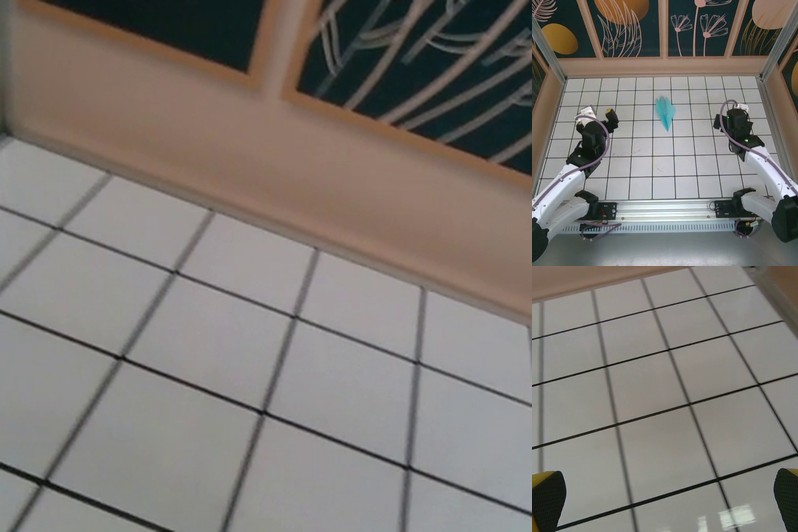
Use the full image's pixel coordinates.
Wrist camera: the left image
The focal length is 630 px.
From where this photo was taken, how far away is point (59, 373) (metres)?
0.385
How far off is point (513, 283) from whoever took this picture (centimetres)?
57.3
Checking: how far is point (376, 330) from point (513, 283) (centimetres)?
16.3
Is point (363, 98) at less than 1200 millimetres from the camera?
Yes
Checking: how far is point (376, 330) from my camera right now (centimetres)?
49.5
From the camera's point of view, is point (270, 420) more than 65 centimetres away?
No
